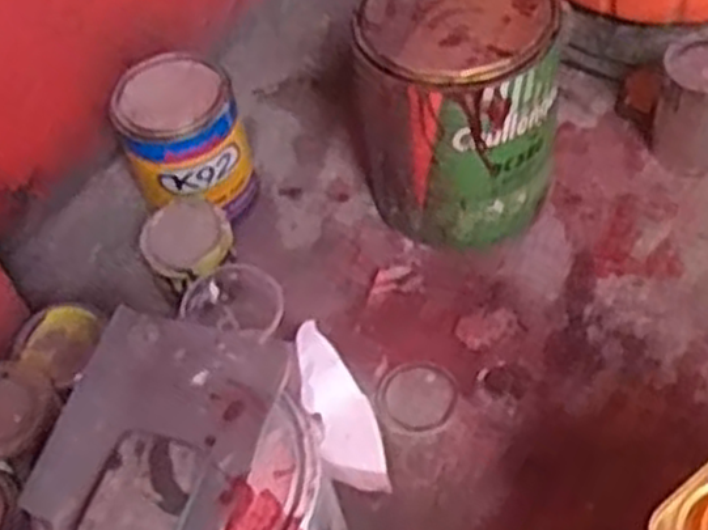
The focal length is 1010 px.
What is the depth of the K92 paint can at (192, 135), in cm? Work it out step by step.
Endpoints: (162, 53), (162, 205)
Real size ≈ 13.6 cm
Size in pixels = 205 − 53 = 152 px
Depth = focal length × real size / size in pixels = 1010 × 13.6 / 152 = 90.4 cm
